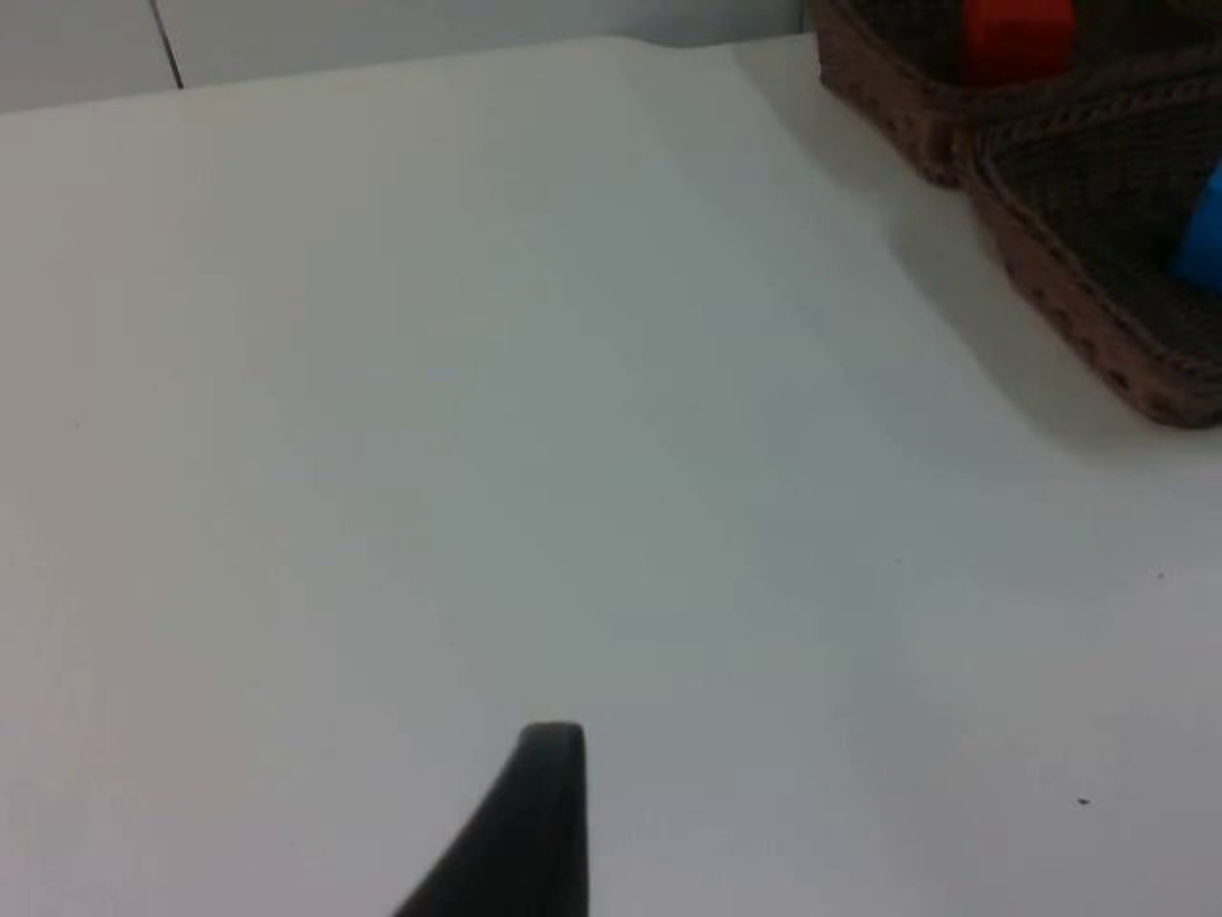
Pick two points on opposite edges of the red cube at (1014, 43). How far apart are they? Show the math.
Actual span ~ 5.6 cm
Edges: (965, 43), (1072, 43)
Apparent span = 1072 - 965 = 107 px
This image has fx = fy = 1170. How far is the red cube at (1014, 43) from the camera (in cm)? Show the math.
Depth = focal length * actual span / apparent span = 1170 * 5.6 / 107 = 61.2 cm
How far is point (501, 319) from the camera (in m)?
0.587
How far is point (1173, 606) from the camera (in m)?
0.470
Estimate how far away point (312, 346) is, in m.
0.576
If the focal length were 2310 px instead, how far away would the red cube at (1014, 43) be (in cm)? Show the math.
Depth = focal length * actual span / apparent span = 2310 * 5.6 / 107 = 120.9 cm
